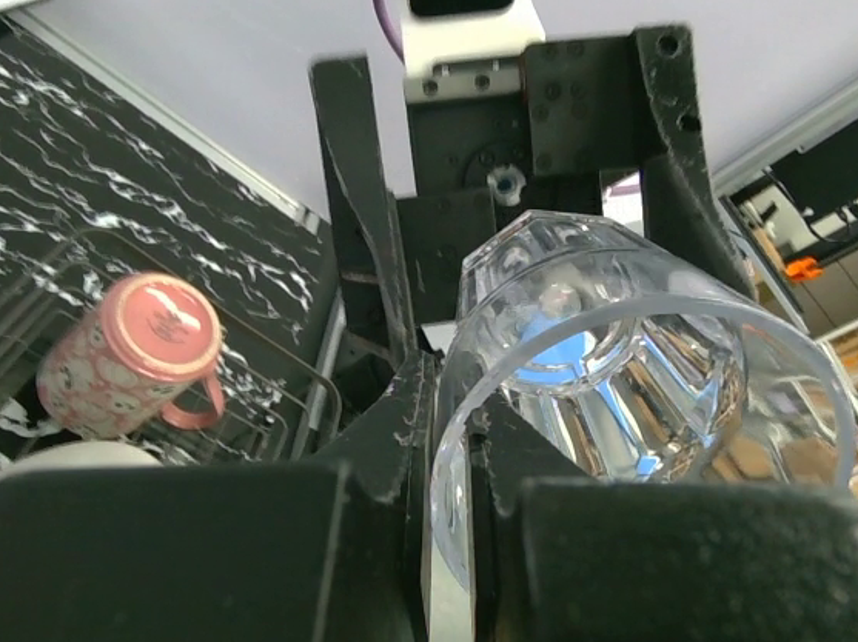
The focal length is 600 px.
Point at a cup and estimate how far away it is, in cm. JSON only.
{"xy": [114, 373], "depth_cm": 40.3}
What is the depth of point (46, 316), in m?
0.504
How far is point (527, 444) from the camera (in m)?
0.088
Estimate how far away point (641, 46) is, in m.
0.215
